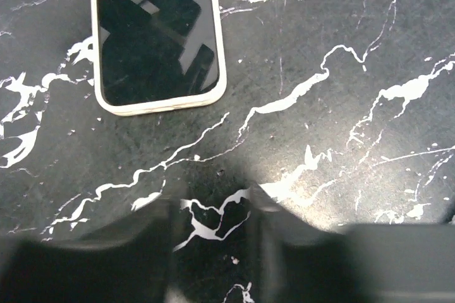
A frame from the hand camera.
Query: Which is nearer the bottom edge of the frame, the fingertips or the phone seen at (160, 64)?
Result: The fingertips are closer to the bottom edge than the phone seen at (160, 64).
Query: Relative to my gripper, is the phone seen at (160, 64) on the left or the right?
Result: My answer: left.
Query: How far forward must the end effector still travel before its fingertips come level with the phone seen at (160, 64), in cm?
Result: Around 6.0 centimeters forward.
